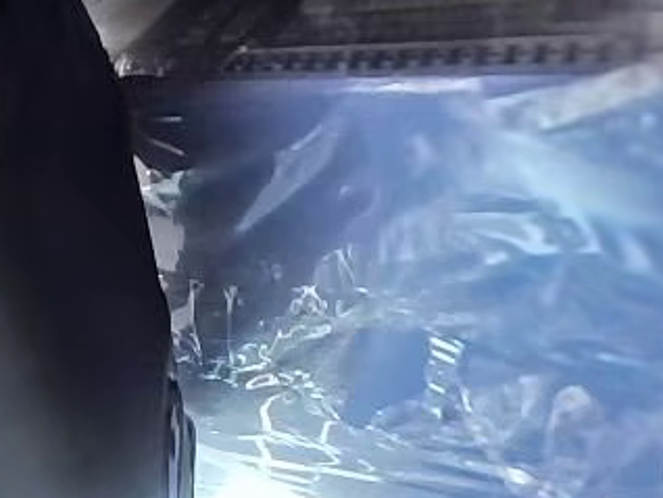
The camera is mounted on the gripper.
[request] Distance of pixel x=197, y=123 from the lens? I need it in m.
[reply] Approx. 0.072 m
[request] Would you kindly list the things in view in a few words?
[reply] Blue item in clear wrapping, dark object, ridged strip
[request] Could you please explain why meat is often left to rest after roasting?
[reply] Resting lets the juices settle back through the meat, so less is lost when it is carved.
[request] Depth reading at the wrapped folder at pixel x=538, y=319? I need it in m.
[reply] Approx. 0.084 m
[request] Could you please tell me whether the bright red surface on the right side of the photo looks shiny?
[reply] It looks shiny, but it's blue, not red.
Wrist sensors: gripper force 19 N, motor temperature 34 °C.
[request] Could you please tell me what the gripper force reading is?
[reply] The gripper force reading is 19 N.
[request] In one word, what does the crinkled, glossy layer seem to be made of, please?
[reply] Plastic
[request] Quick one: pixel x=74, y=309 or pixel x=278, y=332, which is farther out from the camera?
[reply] Pixel x=278, y=332
